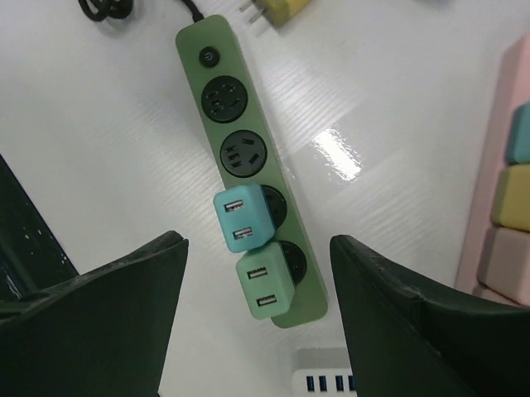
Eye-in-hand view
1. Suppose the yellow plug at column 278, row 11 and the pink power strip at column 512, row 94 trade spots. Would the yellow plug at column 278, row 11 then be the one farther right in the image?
yes
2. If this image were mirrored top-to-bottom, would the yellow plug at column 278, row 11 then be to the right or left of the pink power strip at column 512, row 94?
left
